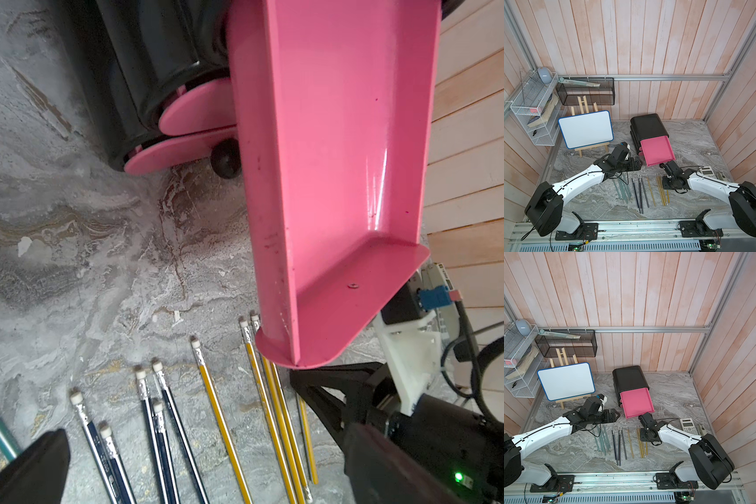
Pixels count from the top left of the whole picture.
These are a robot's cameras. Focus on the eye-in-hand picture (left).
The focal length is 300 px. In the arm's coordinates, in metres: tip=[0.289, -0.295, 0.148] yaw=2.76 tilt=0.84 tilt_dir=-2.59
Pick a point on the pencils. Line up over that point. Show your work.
Pencils: at (158, 436)
Where the gripper would land: (101, 377)
Gap right in the picture: about 0.043 m
Gap up in the picture: about -0.042 m
Picture right, in the arm's axes = (cos(yaw), sin(yaw)) = (cos(2.76), sin(2.76)) = (-0.928, 0.372)
Picture up, in the arm's axes = (-sin(yaw), cos(yaw)) = (-0.372, -0.928)
Move = gap right * picture right + gap up * picture up = 0.043 * (-0.928, 0.372) + (-0.042) * (-0.372, -0.928) = (-0.024, 0.055) m
Goal = tip + move = (0.289, -0.295) + (-0.024, 0.055) = (0.265, -0.240) m
Length of the move = sqrt((-0.024)^2 + 0.055^2) = 0.060 m
Lined up already (within 0.02 m)? 0.060 >= 0.02, so no
